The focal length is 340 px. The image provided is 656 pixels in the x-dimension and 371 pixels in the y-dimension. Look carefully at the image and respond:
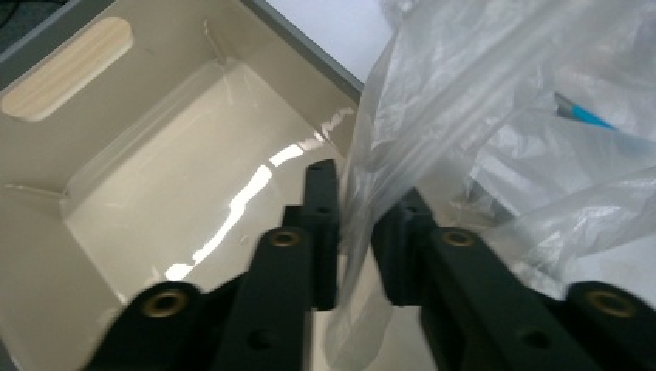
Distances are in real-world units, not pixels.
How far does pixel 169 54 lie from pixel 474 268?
0.24 meters

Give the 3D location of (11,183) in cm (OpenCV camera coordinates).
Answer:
(-19.6, -0.2, 20.6)

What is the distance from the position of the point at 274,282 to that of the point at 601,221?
231 millimetres

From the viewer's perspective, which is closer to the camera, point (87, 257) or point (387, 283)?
point (387, 283)

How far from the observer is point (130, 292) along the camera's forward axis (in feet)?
0.73

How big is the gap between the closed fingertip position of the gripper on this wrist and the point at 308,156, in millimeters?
126

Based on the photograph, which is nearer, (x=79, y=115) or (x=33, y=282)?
(x=33, y=282)

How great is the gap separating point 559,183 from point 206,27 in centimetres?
25.2

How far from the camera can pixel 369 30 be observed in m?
0.26

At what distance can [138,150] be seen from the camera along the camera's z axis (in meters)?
0.24

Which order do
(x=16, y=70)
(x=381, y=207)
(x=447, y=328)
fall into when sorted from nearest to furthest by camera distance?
(x=447, y=328) < (x=381, y=207) < (x=16, y=70)

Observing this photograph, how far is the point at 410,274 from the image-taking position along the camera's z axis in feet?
0.27

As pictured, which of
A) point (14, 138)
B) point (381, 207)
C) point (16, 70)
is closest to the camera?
point (381, 207)

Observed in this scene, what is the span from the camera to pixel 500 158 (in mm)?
214

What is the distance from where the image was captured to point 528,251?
0.669 feet

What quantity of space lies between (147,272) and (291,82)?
15.7cm

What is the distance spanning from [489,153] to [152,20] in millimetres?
226

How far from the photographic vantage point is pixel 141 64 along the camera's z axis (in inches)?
8.61

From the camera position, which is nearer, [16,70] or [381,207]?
[381,207]

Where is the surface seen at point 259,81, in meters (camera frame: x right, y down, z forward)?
(-0.051, -0.078, 0.249)

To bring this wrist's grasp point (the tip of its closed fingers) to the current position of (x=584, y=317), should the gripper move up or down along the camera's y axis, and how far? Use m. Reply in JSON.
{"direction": "down", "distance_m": 0.021}

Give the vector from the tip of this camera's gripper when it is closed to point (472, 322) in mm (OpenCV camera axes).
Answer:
(14, 20, -57)

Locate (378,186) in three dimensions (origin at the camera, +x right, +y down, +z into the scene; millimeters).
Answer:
(15, 0, 103)

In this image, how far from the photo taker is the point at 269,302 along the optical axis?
5.7cm

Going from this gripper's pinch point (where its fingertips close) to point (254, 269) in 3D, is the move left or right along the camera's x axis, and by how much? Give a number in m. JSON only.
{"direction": "left", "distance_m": 0.024}

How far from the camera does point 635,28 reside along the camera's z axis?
0.750 feet

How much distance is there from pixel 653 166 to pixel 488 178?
0.11 meters
